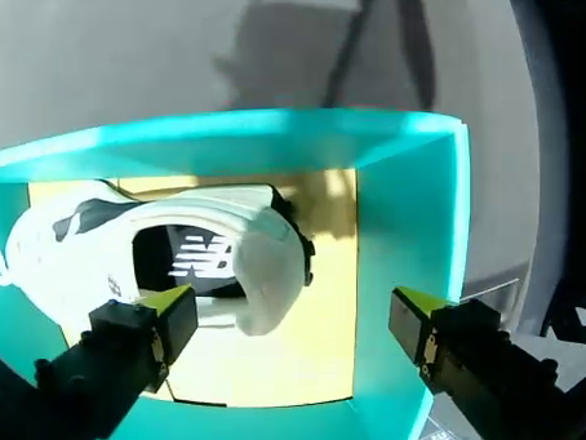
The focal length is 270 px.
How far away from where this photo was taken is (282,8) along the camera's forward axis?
0.199m

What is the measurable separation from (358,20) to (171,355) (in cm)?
29.0

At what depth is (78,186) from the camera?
0.203m

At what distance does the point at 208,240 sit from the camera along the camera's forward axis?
7.10 inches

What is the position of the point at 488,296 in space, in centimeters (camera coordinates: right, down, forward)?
(24.9, 10.6, 27.8)

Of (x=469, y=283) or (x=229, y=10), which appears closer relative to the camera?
(x=229, y=10)

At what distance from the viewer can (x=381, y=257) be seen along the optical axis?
0.187 m

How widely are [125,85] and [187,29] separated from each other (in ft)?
0.260

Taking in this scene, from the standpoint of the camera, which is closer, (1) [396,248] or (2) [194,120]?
(2) [194,120]

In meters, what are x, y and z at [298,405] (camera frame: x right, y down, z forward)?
(0.004, 0.221, 0.269)

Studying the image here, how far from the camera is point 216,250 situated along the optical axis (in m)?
0.182

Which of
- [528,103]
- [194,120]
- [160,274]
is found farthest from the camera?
[528,103]

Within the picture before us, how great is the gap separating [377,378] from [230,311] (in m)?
0.144

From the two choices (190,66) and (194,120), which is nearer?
(194,120)

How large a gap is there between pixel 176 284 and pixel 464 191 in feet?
0.607

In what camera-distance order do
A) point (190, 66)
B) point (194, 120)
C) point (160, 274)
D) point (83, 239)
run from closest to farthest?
point (194, 120) → point (83, 239) → point (160, 274) → point (190, 66)

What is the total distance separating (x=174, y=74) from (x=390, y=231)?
220mm

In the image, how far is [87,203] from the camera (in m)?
0.163

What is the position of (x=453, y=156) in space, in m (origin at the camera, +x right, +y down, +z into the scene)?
(0.066, -0.025, 0.096)

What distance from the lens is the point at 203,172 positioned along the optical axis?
192 mm

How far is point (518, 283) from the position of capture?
11.14 inches

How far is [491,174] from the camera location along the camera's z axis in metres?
0.247

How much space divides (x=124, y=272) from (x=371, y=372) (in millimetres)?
212
